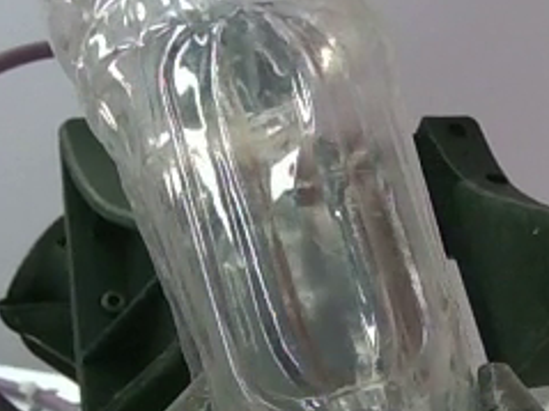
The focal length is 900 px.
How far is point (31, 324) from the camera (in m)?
0.344
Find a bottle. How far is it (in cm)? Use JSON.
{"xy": [214, 33], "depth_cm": 13.9}
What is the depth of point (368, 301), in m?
0.138
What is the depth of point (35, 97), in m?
0.749
